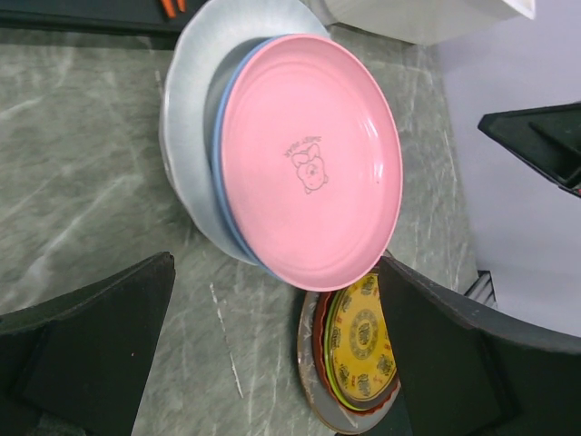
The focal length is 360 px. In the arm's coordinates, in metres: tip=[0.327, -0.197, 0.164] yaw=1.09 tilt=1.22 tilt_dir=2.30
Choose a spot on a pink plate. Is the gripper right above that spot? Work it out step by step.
Pink plate: at (311, 153)
Where the gripper would land: (137, 272)
Offset right in the picture ≈ 0.108 m
Offset up in the picture ≈ 0.102 m
Picture right, in the arm's axes = (cos(yaw), sin(yaw)) = (cos(1.09), sin(1.09)) = (0.462, 0.887)
Picture up, in the arm's axes = (-sin(yaw), cos(yaw)) = (-0.887, 0.462)
Move = offset right * picture right + offset up * picture up = 0.108 * (0.462, 0.887) + 0.102 * (-0.887, 0.462) = (-0.041, 0.143) m
Goal = tip + move = (0.327, -0.197) + (-0.041, 0.143) = (0.286, -0.054) m
Length of the move = sqrt((-0.041)^2 + 0.143^2) = 0.149 m
Lined up (within 0.02 m)? 0.149 >= 0.02, so no
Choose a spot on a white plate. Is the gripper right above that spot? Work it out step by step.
White plate: at (227, 27)
Where the gripper would land: (137, 272)
Offset right in the picture ≈ 0.009 m
Offset up in the picture ≈ 0.157 m
Picture right, in the arm's axes = (cos(yaw), sin(yaw)) = (cos(1.09), sin(1.09)) = (0.462, 0.887)
Picture up, in the arm's axes = (-sin(yaw), cos(yaw)) = (-0.887, 0.462)
Move = offset right * picture right + offset up * picture up = 0.009 * (0.462, 0.887) + 0.157 * (-0.887, 0.462) = (-0.135, 0.081) m
Goal = tip + move = (0.327, -0.197) + (-0.135, 0.081) = (0.192, -0.116) m
Length of the move = sqrt((-0.135)^2 + 0.081^2) = 0.157 m
Lined up (within 0.02 m)? 0.157 >= 0.02, so no
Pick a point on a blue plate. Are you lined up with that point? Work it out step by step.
Blue plate: at (216, 141)
Where the gripper would land: (137, 272)
Offset right in the picture ≈ 0.014 m
Offset up in the picture ≈ 0.082 m
Picture right, in the arm's axes = (cos(yaw), sin(yaw)) = (cos(1.09), sin(1.09)) = (0.462, 0.887)
Picture up, in the arm's axes = (-sin(yaw), cos(yaw)) = (-0.887, 0.462)
Move = offset right * picture right + offset up * picture up = 0.014 * (0.462, 0.887) + 0.082 * (-0.887, 0.462) = (-0.066, 0.050) m
Goal = tip + move = (0.327, -0.197) + (-0.066, 0.050) = (0.261, -0.147) m
Length of the move = sqrt((-0.066)^2 + 0.050^2) = 0.083 m
Lined up (within 0.02 m)? 0.083 >= 0.02, so no
